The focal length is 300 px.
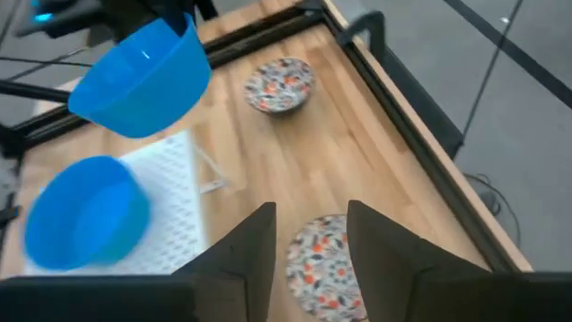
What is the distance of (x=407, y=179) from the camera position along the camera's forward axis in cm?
42.4

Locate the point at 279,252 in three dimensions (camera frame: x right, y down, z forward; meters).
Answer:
(-0.010, 0.128, 0.416)

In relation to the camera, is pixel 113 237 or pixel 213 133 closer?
pixel 113 237

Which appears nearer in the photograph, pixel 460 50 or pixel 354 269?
pixel 354 269

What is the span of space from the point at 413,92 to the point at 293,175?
24.61 inches

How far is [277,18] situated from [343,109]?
29.5 centimetres

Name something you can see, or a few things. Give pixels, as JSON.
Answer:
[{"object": "plain blue mini bowl", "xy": [142, 78]}]

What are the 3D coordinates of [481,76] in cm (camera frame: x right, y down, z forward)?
(98.2, -42.5, 148.2)

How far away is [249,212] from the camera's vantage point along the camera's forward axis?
0.455 meters

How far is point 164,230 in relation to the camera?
0.319 m

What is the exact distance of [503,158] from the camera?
125.1 centimetres

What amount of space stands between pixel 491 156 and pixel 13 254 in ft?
5.150

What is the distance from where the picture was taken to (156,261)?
30.2 cm

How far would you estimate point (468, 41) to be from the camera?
1614 millimetres

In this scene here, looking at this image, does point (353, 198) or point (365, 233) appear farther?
point (353, 198)

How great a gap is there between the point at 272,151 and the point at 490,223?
0.321 meters

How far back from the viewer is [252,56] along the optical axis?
63.8 centimetres

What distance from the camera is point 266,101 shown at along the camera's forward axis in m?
0.540
